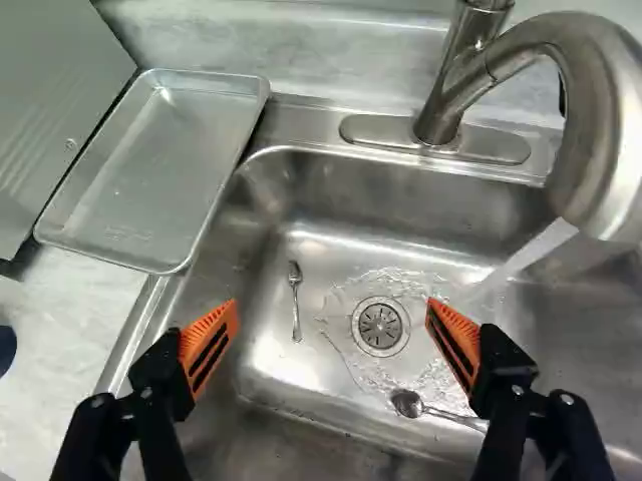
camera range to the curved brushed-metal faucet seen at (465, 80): 8.2 inches
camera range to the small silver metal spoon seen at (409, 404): 15.5 inches
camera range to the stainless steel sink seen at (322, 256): 18.4 inches
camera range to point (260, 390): 16.0 inches
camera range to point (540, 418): 3.8 inches
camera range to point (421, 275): 17.5 inches
